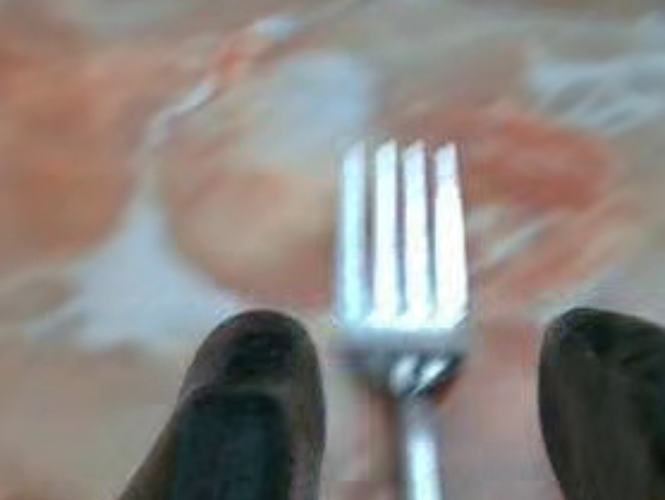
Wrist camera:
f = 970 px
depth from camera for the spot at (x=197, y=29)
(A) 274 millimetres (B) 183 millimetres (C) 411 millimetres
A

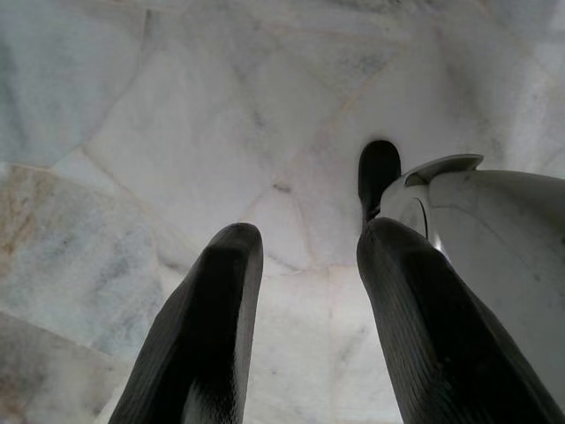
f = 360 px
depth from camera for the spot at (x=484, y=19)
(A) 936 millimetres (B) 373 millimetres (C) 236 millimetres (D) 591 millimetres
D

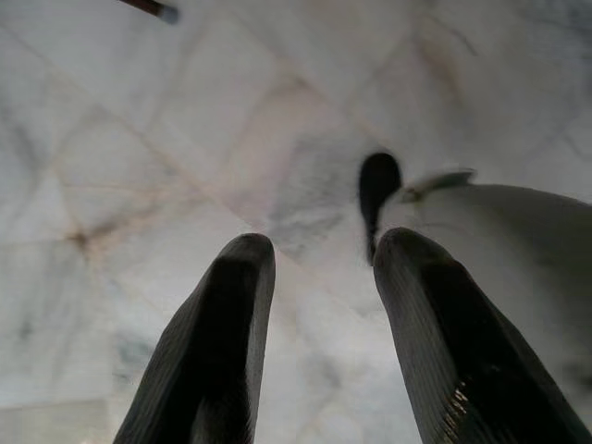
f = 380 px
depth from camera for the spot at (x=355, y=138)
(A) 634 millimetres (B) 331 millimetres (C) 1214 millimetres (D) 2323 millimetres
A

